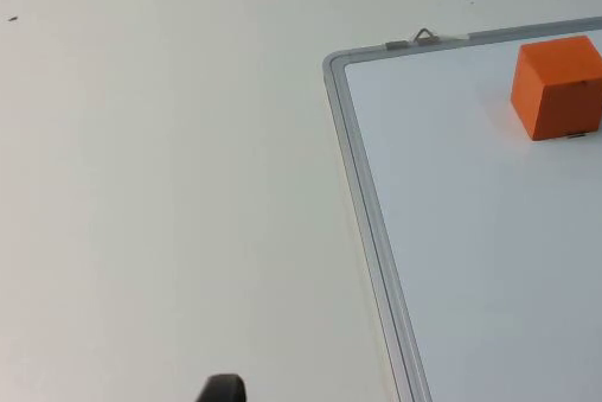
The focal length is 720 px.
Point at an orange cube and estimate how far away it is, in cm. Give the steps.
Location: (561, 87)
Edge pixels: (554, 39), (569, 135)
Size in the image = sqrt((569 - 554)^2 + (135 - 39)^2) = 97 px
Physical size ≈ 7.0 cm
Distance from the camera = focal length * physical size / size in the image = 720 * 7.0 / 97 = 52.0 cm
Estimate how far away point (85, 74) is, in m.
0.64
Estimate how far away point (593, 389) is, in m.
0.41
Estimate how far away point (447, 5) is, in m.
0.67
